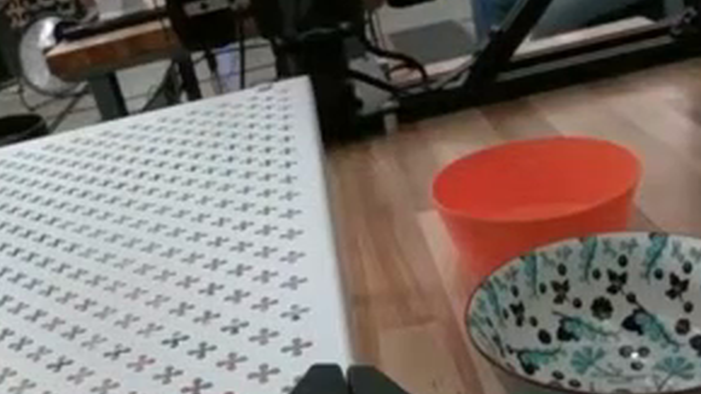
Give me the range from the camera to the spot at pixel column 487, row 88.
1: 113.9 centimeters
2: 52.4 centimeters
3: 77.3 centimeters
3
What distance separates the spot at pixel column 182, row 317 from the camera?
1: 41.6 centimeters
2: 21.1 centimeters
2
Work out how far the spot at pixel column 221, row 141 is from the spot at pixel column 426, row 240.
1: 97.4 centimeters
2: 21.3 centimeters
3: 45.5 centimeters
2
For the spot at pixel column 636, row 329 and the spot at pixel column 426, row 240, whose distance to the camera is larger?
1: the spot at pixel column 426, row 240
2: the spot at pixel column 636, row 329
1
Depth check: which is nearer the camera, the spot at pixel column 148, row 313 or the spot at pixel column 620, row 177?
1: the spot at pixel column 620, row 177
2: the spot at pixel column 148, row 313
2
depth of the spot at pixel column 221, row 141
1: 63.2 centimeters
2: 35.9 centimeters
2
what's the real distance the spot at pixel column 636, row 329 to the spot at pixel column 487, row 88
1: 95.0 centimeters
2: 205.8 centimeters
3: 43.9 centimeters
4: 20.3 centimeters
3
If you stretched a string from the spot at pixel column 620, row 177 straight to the spot at pixel column 182, row 317, how long would it be?
1: 32.3 centimeters
2: 60.5 centimeters
3: 9.2 centimeters
4: 17.2 centimeters
1
